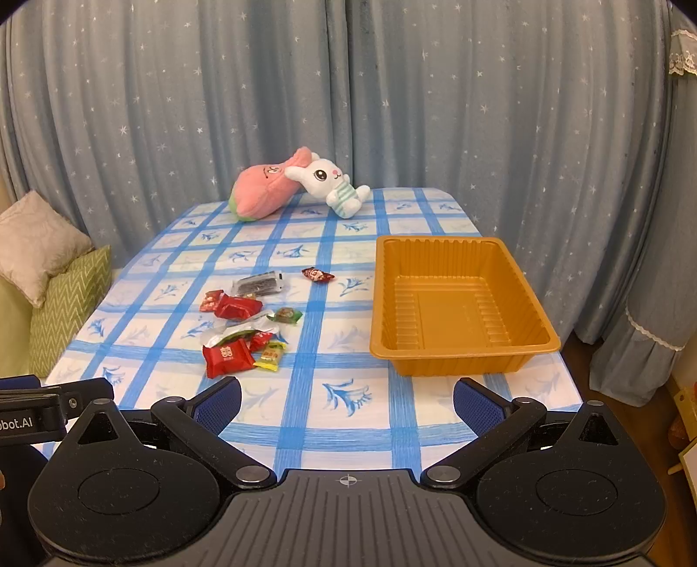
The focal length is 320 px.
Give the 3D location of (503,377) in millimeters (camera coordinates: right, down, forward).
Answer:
(187, 89, 350)

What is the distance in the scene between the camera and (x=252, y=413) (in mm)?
339

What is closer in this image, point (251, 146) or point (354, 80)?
point (354, 80)

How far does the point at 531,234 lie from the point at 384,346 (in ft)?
3.425

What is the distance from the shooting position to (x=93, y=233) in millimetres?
1016

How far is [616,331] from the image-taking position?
101.6cm

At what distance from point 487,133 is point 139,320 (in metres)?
0.996

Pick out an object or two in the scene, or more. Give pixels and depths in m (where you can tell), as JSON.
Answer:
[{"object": "orange tray", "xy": [533, 344]}, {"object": "white rabbit plush", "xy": [330, 186], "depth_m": 0.685}, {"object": "pink plush", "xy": [265, 192], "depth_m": 0.705}]

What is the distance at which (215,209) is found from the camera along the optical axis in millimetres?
880

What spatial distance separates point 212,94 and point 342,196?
55.7 cm

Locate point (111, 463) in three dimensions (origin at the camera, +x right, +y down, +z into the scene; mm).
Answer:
(-49, 34, 49)

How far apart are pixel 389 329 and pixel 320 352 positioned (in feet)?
0.304

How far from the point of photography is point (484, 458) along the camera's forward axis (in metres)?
0.061

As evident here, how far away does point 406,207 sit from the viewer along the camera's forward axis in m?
0.774

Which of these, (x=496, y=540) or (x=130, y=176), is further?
(x=130, y=176)

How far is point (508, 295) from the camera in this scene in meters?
0.424

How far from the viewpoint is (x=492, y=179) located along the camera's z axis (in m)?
0.892

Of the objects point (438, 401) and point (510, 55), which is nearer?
point (438, 401)
